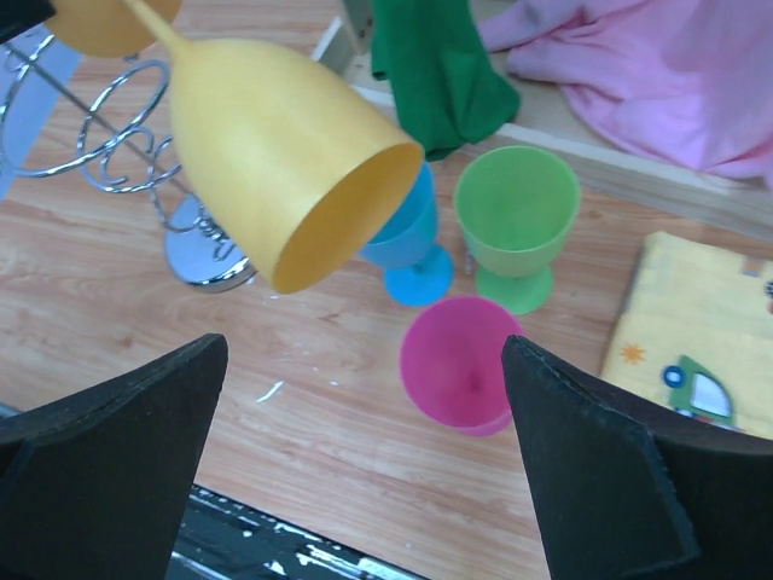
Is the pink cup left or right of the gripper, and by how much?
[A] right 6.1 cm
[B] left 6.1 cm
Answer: [A] right 6.1 cm
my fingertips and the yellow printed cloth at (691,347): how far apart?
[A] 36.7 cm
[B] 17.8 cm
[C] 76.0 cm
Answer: [A] 36.7 cm
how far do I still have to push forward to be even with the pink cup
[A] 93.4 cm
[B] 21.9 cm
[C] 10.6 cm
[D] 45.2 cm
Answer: [C] 10.6 cm
